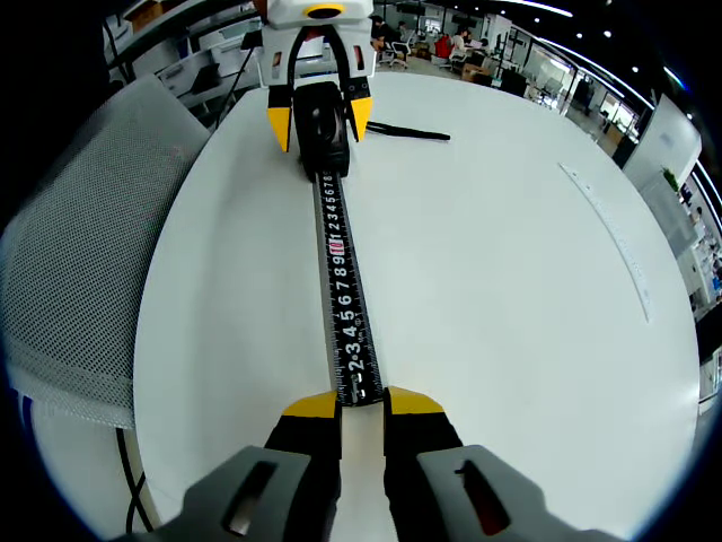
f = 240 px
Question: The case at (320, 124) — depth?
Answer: 0.166 metres

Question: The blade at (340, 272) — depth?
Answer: 0.153 metres

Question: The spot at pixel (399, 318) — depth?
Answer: 0.148 metres

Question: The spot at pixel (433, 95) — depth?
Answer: 0.365 metres

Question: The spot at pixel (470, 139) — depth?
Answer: 0.269 metres

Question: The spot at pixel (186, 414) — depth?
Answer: 0.108 metres

